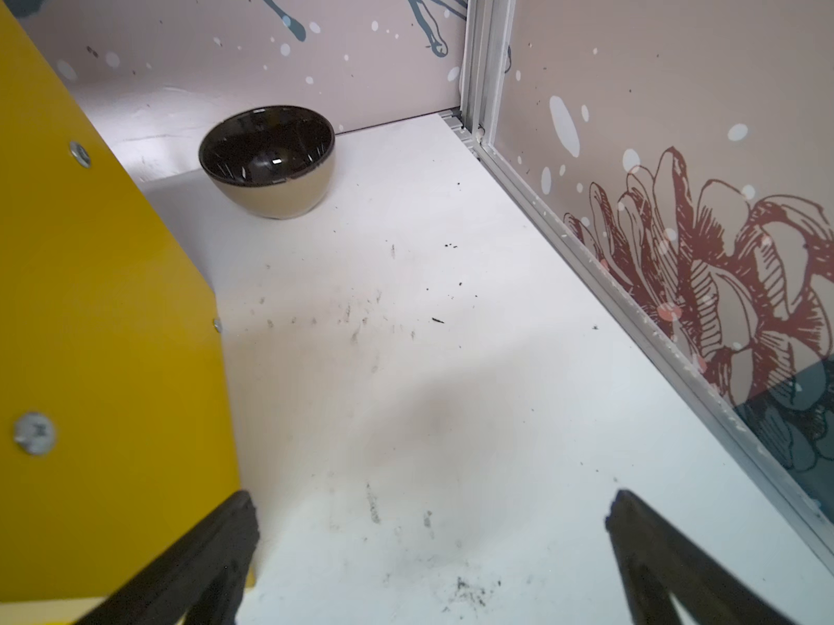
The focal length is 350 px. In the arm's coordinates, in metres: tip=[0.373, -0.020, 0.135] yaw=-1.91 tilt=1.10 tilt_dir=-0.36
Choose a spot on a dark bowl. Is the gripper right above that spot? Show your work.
Dark bowl: at (267, 163)
Spot straight below the gripper: (426, 551)
Error right in the image: about -0.160 m
Error up in the image: about 0.295 m
Image right, in the arm's axes = (cos(yaw), sin(yaw)) = (cos(-1.91), sin(-1.91)) = (-0.333, -0.943)
Image up, in the arm's axes = (-sin(yaw), cos(yaw)) = (0.943, -0.333)
Move = error right * image right + error up * image up = -0.160 * (-0.333, -0.943) + 0.295 * (0.943, -0.333) = (0.331, 0.053) m
Goal = tip + move = (0.373, -0.020) + (0.331, 0.053) = (0.704, 0.033) m
Length of the move = sqrt(0.331^2 + 0.053^2) = 0.335 m
Lined up (within 0.02 m)? 0.335 >= 0.02, so no
